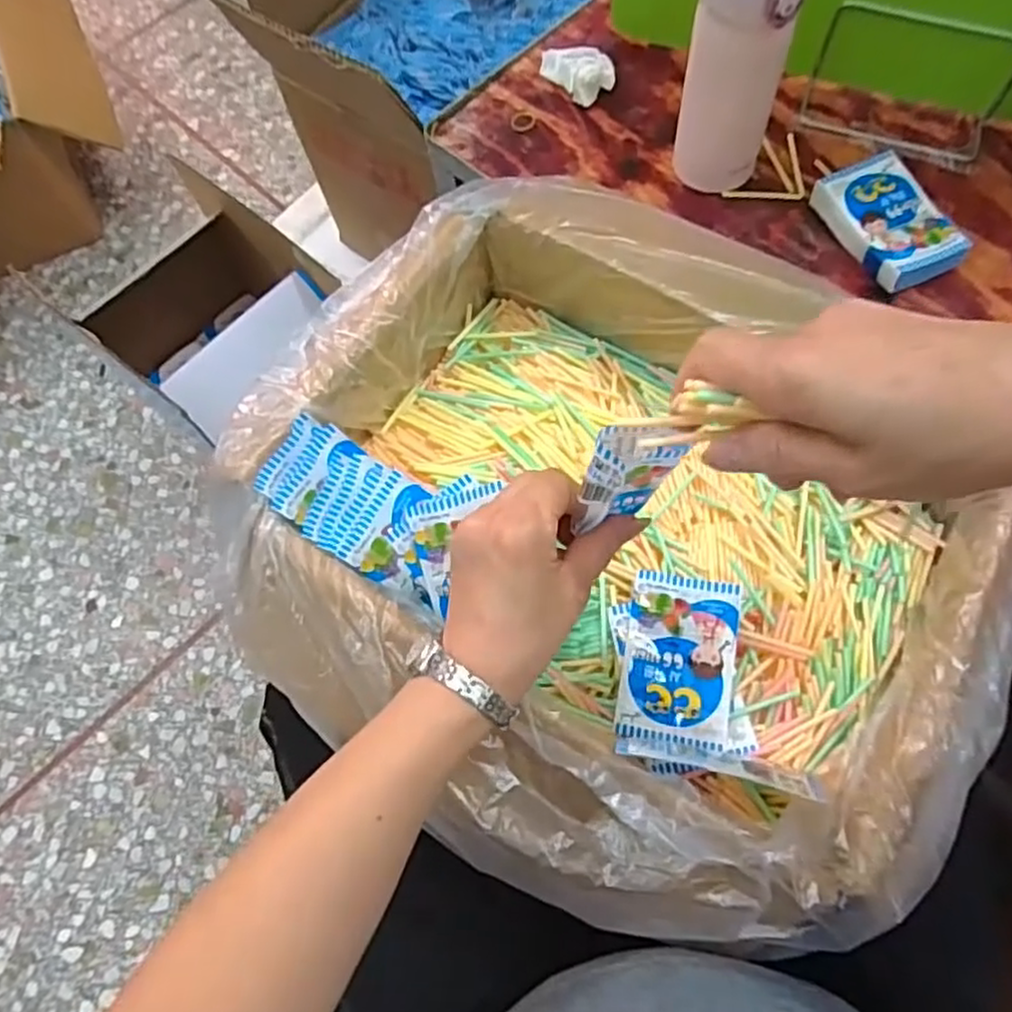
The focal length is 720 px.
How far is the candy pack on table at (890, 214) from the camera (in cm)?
56.3
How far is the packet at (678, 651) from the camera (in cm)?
44.7
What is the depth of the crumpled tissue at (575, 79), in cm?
63.7
